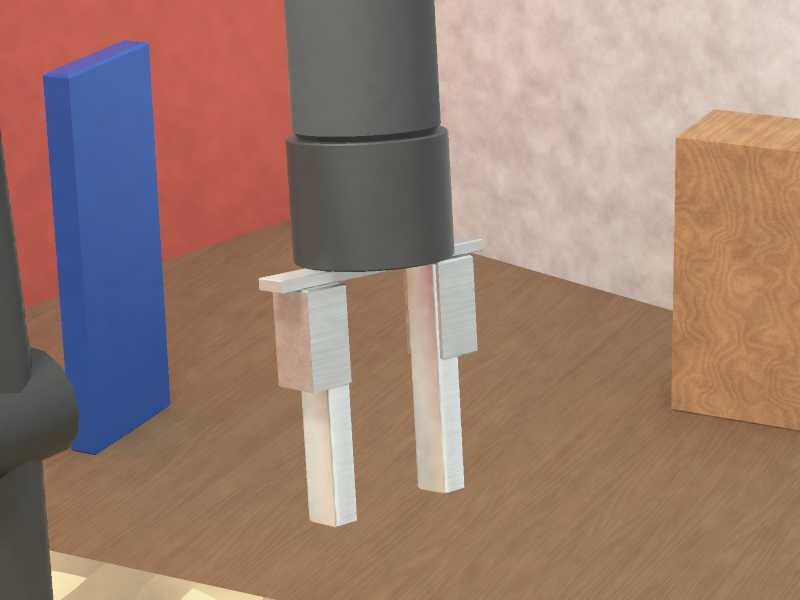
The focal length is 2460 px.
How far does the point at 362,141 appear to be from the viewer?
1.13m

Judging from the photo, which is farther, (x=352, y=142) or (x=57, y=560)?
(x=57, y=560)

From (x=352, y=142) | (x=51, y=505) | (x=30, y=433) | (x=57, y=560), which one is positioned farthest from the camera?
(x=51, y=505)

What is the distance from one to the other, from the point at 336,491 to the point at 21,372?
0.28 m

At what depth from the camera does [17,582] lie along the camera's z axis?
54.97 inches

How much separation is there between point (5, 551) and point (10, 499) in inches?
1.26

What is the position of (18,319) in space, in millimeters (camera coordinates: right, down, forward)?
(-211, 11, 1360)

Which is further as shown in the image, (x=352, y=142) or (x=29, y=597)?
(x=29, y=597)

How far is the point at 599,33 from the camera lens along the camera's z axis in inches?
175.17

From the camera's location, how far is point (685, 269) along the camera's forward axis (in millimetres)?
3965

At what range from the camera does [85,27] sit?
14.936ft

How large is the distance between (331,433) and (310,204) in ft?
0.35

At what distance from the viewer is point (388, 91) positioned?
1.12 metres

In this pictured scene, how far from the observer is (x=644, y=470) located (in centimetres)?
384.0

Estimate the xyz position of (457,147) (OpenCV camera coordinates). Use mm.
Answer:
(112, -297, 4782)

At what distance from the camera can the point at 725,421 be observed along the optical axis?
4.01 metres

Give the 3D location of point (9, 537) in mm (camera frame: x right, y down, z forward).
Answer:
(-220, 134, 1386)

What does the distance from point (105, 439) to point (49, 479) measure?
0.450 ft

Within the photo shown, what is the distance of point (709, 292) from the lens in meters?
3.96

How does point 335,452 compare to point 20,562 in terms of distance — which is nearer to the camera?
point 335,452

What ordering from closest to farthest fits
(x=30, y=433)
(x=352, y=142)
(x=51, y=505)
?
(x=352, y=142) < (x=30, y=433) < (x=51, y=505)

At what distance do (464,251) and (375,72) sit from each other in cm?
12.2

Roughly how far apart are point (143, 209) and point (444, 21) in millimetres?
982
